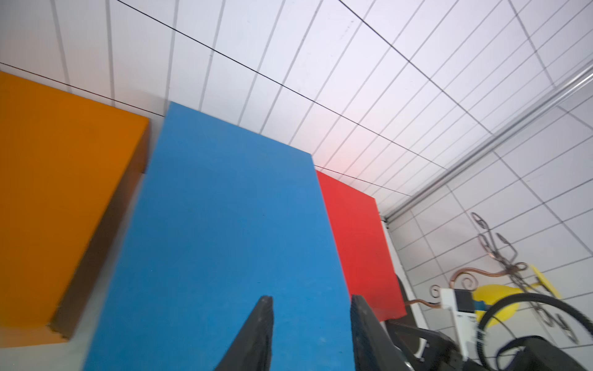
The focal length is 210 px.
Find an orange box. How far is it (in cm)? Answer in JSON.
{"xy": [63, 192], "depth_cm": 27.1}
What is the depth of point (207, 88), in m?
0.405
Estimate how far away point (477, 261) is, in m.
0.630
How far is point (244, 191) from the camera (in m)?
0.296
